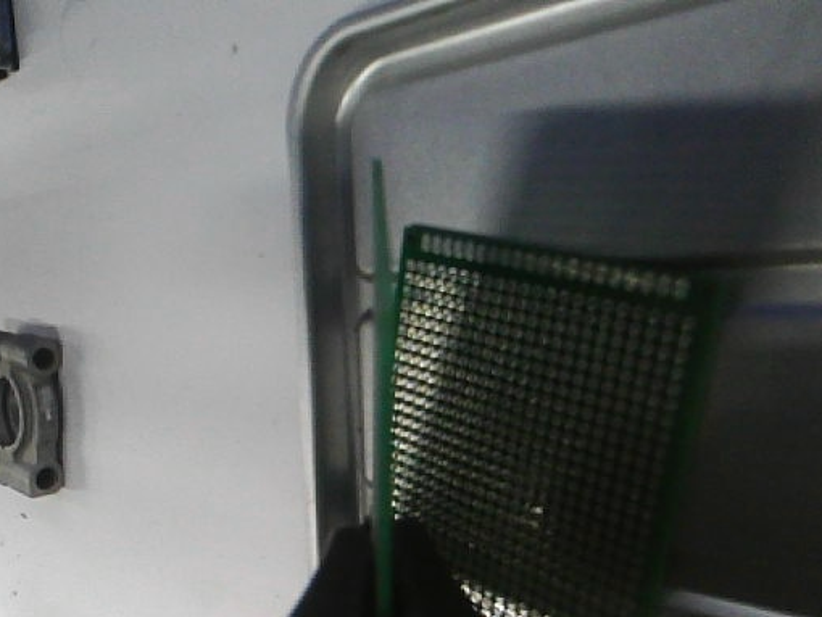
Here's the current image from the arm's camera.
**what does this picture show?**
it shows a green perforated circuit board at a shiny metal tray, with a thin green strip upright in front of it and a grey metal part off to the left.

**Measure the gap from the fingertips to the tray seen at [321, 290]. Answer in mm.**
The fingertips are 70 millimetres from the tray seen at [321, 290].

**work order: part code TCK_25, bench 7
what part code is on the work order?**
TCK_25

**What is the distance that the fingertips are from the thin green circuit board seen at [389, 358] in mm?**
It measures 41 millimetres.

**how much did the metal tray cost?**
there's no way to tell the tray's price from this photo.

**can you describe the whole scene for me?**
a shiny metal tray with rounded corners sits on a pale surface, and a green board covered in rows of holes is seen over it. a thin green strip runs up from a dark shape at the bottom edge. on the left there's a grey metal part with holes in it, partly cut off by the frame.

